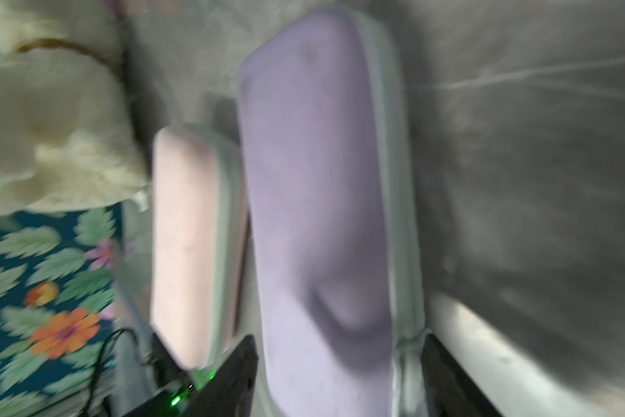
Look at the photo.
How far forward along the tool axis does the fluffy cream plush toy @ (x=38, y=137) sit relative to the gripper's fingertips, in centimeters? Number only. 18.4
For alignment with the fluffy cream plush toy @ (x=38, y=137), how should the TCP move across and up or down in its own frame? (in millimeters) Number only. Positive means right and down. -279, -22
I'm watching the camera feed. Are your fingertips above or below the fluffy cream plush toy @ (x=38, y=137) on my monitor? below
